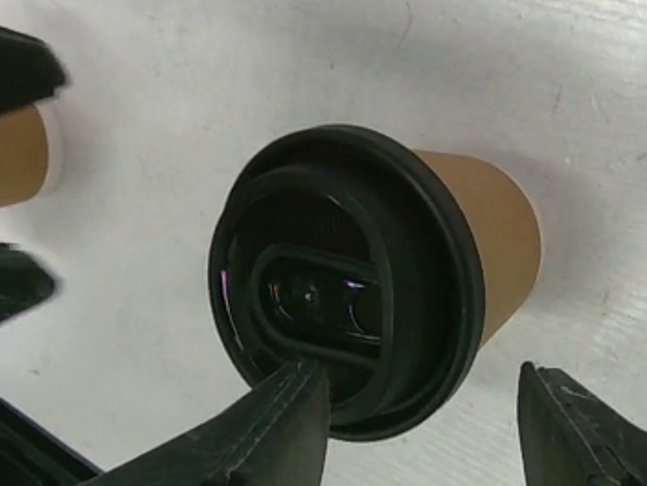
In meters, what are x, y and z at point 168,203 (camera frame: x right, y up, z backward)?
(-0.077, 0.020, -0.379)

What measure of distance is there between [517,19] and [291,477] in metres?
0.195

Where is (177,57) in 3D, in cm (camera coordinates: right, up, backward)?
(-6.8, 8.8, -35.9)

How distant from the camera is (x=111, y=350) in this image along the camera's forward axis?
43.0 centimetres

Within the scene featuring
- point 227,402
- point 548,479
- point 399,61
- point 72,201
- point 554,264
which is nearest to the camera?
point 548,479

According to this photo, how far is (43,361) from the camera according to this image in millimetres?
474

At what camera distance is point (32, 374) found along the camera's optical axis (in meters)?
0.485

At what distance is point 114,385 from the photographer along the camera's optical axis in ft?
1.422

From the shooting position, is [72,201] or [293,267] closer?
[293,267]

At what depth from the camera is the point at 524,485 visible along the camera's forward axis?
0.918 feet

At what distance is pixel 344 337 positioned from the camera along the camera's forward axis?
187 mm

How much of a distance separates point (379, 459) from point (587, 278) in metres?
0.131

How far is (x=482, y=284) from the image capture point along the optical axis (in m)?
0.183

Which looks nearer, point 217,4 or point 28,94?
point 28,94

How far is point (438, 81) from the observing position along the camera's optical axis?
275mm

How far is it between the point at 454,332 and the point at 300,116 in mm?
162

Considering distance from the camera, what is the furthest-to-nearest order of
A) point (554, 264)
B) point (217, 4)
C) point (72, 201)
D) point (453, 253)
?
point (72, 201), point (217, 4), point (554, 264), point (453, 253)

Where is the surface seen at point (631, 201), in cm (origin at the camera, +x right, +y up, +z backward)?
(10.6, 1.4, -23.7)

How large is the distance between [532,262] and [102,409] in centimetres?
29.5

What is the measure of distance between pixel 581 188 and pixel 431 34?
8.3 centimetres

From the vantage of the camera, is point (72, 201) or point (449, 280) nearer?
point (449, 280)

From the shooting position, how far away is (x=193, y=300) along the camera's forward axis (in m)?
0.380

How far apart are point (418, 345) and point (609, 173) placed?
0.109 meters
